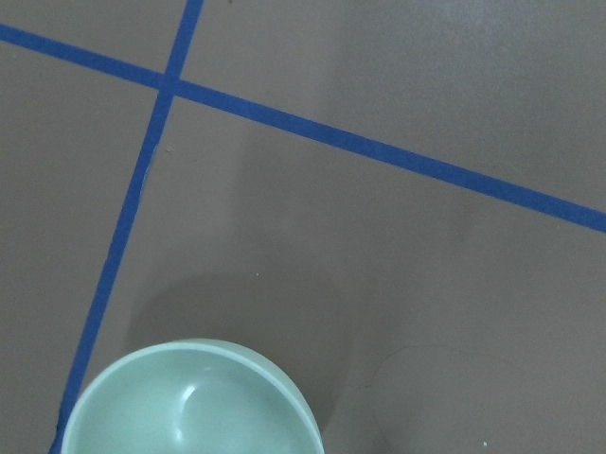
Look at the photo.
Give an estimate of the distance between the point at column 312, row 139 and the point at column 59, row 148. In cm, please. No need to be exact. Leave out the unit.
16
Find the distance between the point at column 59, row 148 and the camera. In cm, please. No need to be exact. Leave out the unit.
27
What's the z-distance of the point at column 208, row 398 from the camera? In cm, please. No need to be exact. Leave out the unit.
25
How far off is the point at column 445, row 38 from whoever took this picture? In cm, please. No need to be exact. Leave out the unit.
24
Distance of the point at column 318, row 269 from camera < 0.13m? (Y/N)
N
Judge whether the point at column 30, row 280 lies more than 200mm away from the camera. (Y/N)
Y
